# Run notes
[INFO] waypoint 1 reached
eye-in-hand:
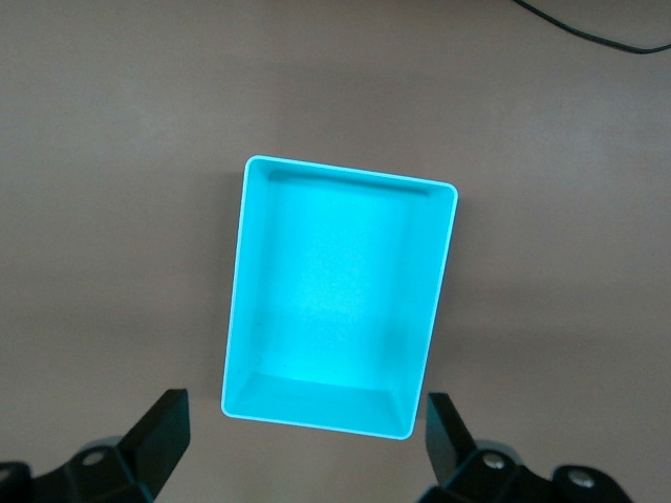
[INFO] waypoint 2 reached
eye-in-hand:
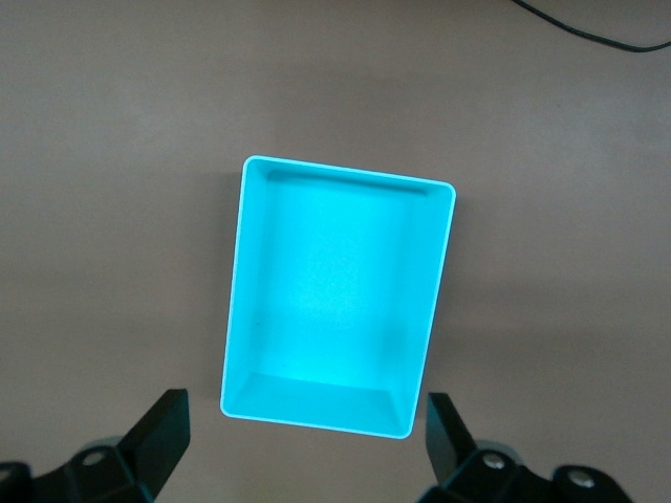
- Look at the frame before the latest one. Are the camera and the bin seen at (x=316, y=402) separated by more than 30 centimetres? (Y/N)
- Y
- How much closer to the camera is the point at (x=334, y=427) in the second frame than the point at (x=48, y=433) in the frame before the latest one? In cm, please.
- 10.4 centimetres
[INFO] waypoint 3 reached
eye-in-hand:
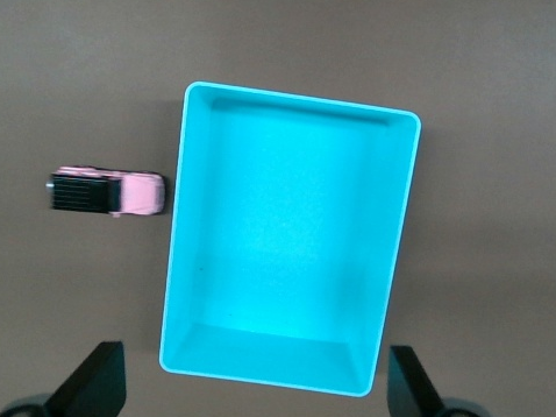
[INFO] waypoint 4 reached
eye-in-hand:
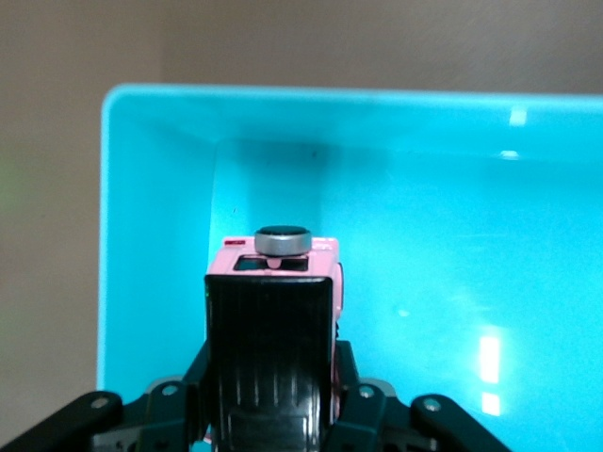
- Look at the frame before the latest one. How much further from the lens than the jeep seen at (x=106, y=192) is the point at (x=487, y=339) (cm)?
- about 7.9 centimetres
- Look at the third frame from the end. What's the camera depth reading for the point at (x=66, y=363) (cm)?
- about 58.6 centimetres
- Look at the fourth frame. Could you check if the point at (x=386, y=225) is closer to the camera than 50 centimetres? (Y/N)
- Y
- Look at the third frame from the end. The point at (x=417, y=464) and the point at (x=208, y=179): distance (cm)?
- about 50.8 centimetres
